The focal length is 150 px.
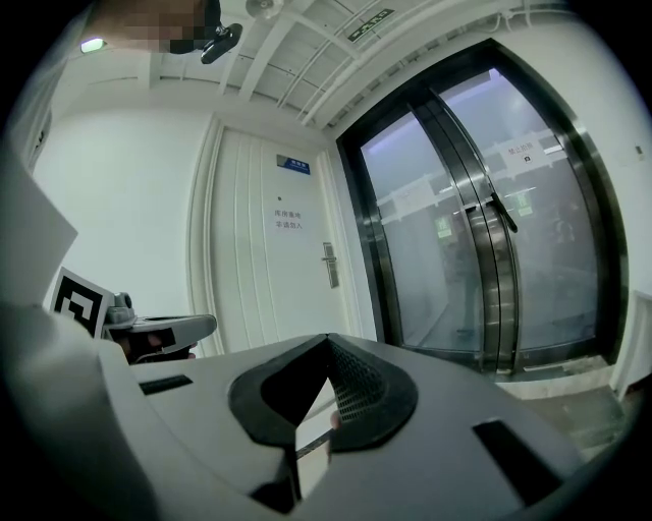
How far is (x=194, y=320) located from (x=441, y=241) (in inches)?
49.49

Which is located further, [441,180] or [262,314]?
[441,180]

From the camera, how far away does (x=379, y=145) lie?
1209 mm

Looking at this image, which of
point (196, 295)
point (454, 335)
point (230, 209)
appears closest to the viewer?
point (196, 295)

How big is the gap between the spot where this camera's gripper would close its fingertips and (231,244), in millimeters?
790

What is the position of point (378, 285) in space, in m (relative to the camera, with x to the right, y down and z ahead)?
(0.433, 0.214, 1.270)

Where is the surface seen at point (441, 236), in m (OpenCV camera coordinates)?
(0.793, -0.168, 0.923)

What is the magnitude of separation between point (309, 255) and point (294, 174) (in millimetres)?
635

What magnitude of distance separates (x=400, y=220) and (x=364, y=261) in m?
0.46

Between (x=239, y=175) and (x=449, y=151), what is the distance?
1.41 metres

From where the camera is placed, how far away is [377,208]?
4.311 ft

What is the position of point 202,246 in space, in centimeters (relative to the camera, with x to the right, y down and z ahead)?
(-58.6, -6.5, 59.7)

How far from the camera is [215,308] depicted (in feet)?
1.98

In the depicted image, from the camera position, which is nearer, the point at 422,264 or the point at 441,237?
the point at 441,237

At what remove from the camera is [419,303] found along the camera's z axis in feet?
3.54

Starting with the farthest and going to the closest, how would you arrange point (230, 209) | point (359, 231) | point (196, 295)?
point (359, 231), point (230, 209), point (196, 295)

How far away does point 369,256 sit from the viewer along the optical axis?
1.29 m

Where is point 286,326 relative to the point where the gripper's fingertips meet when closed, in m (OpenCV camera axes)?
(-0.229, 0.323, 0.717)

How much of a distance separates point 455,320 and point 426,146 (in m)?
1.31

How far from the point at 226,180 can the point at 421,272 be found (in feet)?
4.72

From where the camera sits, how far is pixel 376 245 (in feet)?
4.44

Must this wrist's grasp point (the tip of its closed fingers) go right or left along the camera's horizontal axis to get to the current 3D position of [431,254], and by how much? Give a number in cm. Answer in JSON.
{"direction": "right", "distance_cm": 75.8}

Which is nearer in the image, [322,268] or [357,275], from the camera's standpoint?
[322,268]

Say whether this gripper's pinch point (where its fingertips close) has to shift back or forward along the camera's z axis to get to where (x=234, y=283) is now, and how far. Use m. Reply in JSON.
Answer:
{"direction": "forward", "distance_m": 0.586}

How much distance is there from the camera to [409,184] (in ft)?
3.49

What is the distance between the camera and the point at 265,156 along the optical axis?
0.92 m

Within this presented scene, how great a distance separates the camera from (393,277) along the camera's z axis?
4.083 feet
